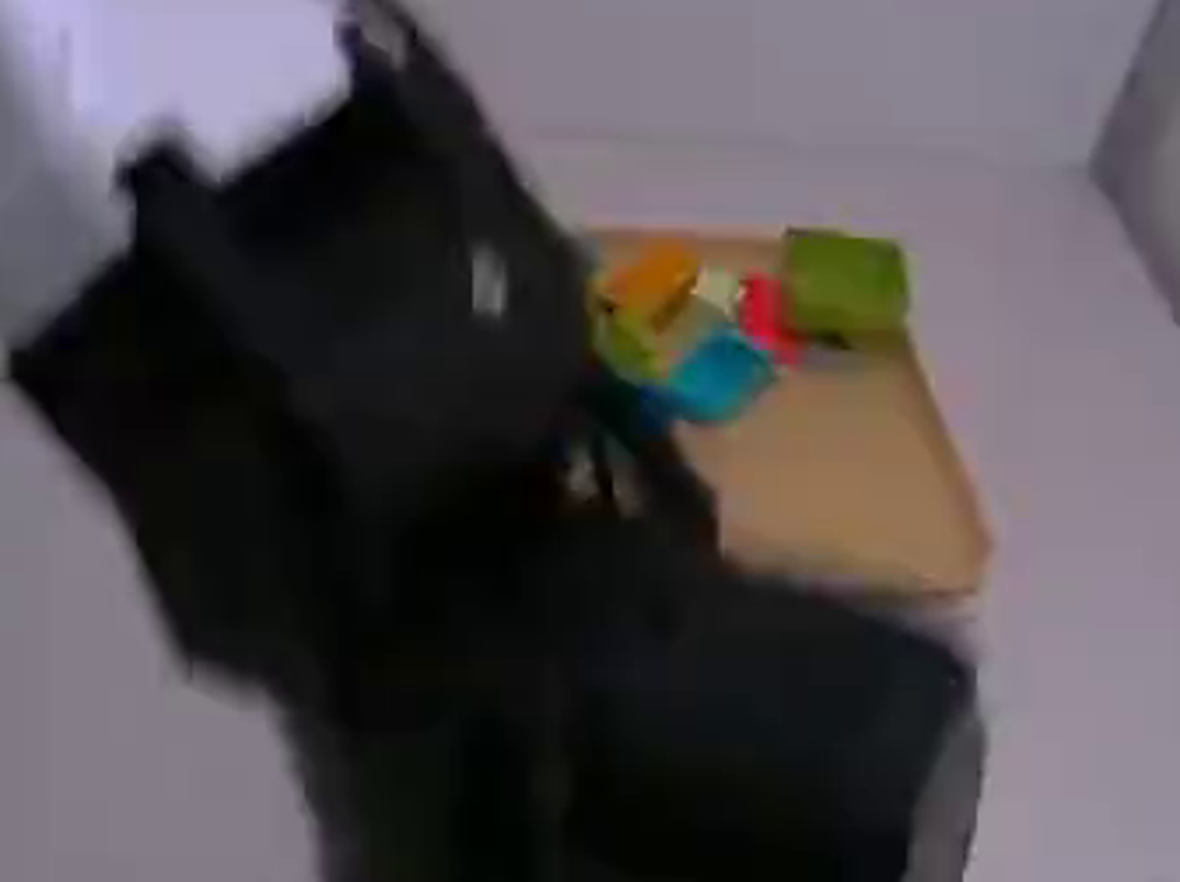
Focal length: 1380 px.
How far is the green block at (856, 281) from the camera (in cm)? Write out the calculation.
Real span ≈ 6.4 cm
Edges: (786, 281), (908, 281)
Span in the image = 908 - 786 = 122 px
Distance = focal length * real span / span in the image = 1380 * 6.4 / 122 = 72.4 cm
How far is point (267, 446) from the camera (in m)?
0.195
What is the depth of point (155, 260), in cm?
18.7
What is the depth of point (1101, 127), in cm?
89.1
